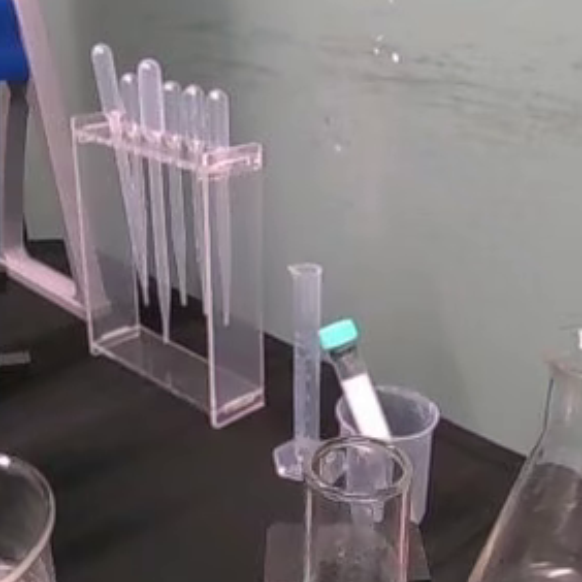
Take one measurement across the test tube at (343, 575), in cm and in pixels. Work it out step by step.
True size ≈ 1.7 cm
Edge pixels: (306, 575), (405, 577)
Size in pixels = √((405 − 306)² + (577 − 575)²) = 99 px
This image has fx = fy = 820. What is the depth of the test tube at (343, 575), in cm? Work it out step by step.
Distance from the camera = focal length × true size ÷ size in pixels = 820 × 1.7 ÷ 99 = 14.1 cm
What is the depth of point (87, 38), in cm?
133.3
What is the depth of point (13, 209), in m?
0.80
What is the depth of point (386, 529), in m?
0.14
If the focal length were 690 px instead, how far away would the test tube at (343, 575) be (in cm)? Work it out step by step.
Distance from the camera = focal length × true size ÷ size in pixels = 690 × 1.7 ÷ 99 = 11.8 cm
